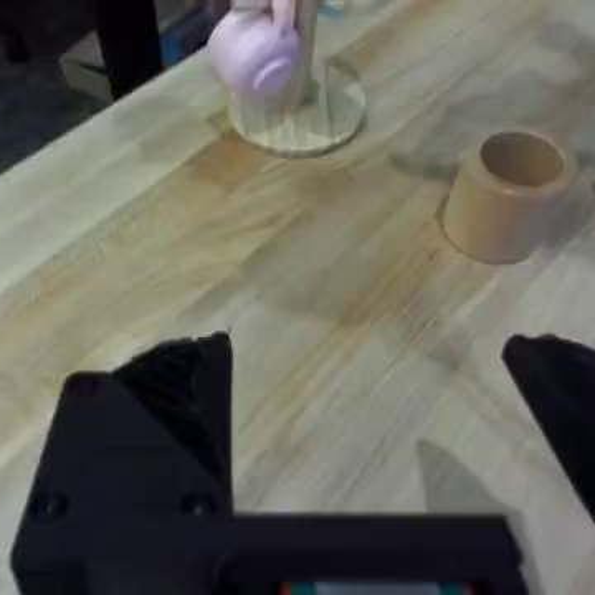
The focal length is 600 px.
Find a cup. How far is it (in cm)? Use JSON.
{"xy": [496, 220], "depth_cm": 33.4}
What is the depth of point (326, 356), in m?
0.331
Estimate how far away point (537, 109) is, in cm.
43.8
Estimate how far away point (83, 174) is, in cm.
41.8
